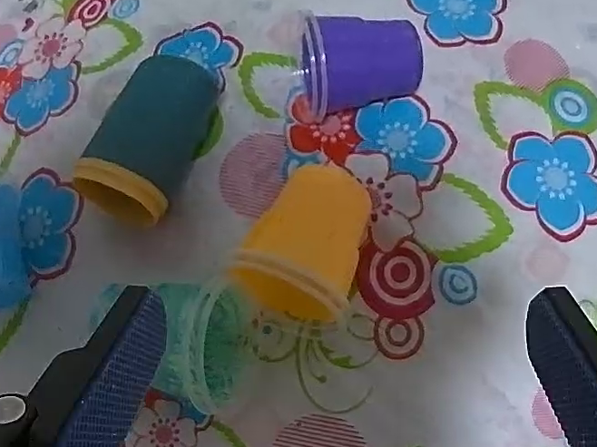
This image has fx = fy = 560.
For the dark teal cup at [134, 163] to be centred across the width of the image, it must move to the right.
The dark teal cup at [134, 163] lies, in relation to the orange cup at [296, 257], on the left side of it in the image.
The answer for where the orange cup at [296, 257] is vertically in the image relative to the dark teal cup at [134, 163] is down.
